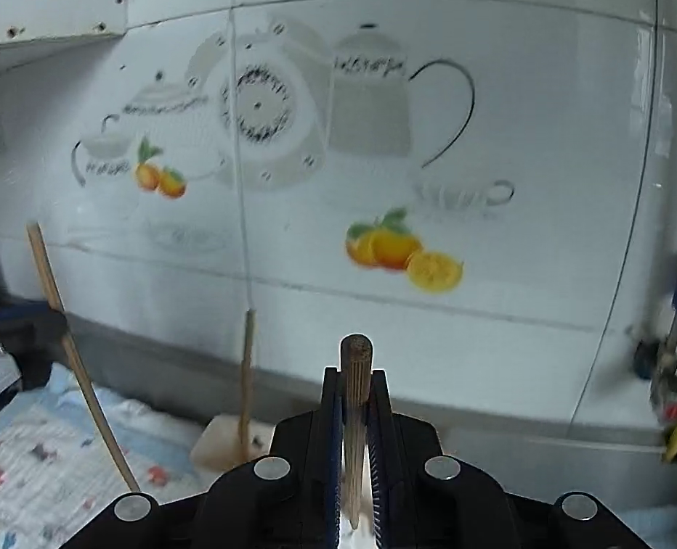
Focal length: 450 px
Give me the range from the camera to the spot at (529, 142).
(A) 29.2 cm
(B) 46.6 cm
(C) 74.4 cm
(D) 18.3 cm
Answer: A
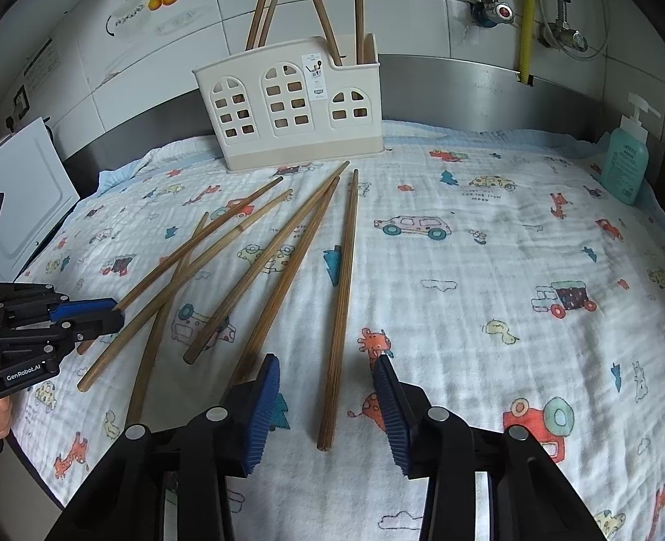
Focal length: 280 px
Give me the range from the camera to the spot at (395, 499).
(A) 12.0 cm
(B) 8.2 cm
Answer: B
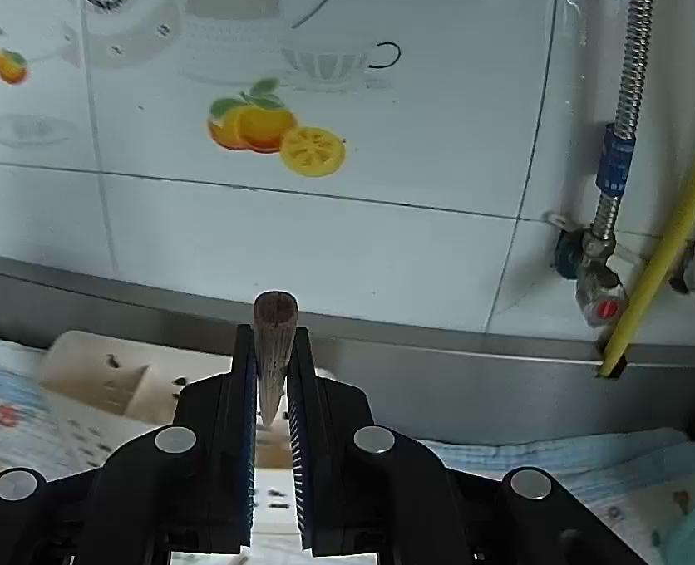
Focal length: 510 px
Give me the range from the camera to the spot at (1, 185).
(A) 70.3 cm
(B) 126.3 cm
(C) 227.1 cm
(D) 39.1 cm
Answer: D
